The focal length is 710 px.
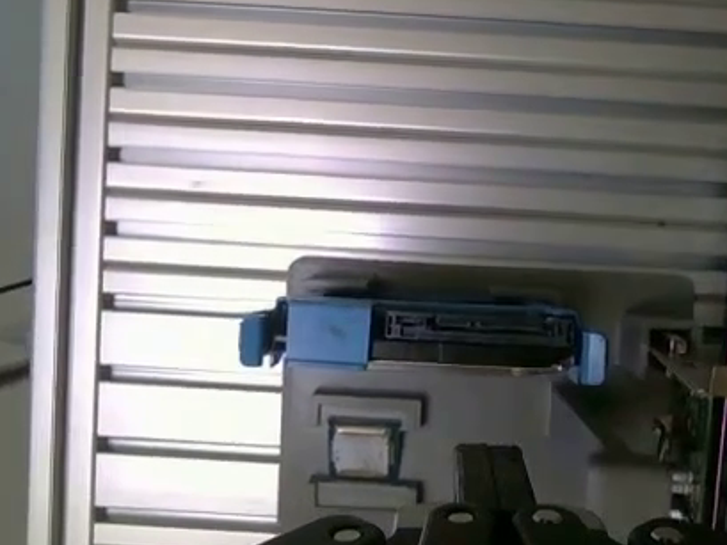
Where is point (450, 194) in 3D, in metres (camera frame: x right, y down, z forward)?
(0.047, -0.042, 0.373)

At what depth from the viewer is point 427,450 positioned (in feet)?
1.223

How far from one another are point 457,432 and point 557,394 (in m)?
0.056

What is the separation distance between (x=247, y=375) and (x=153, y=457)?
0.228ft

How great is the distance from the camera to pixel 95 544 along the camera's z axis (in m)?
0.402

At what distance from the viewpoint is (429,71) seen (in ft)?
1.217

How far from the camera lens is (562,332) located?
21.9cm

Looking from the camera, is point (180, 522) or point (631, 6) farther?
point (180, 522)

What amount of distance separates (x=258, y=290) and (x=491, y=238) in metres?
0.128

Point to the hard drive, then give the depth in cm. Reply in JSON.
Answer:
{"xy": [464, 331], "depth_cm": 22.2}

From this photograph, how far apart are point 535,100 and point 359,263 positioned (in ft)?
0.419

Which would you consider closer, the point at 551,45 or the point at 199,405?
the point at 551,45

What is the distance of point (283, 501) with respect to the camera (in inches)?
15.07

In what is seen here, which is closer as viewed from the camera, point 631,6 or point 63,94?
point 631,6

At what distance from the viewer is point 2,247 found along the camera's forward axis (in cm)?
122.9

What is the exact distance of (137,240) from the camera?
39.2cm

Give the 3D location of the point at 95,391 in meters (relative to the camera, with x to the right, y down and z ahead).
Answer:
(-0.145, 0.065, 0.398)

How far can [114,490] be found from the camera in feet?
1.312
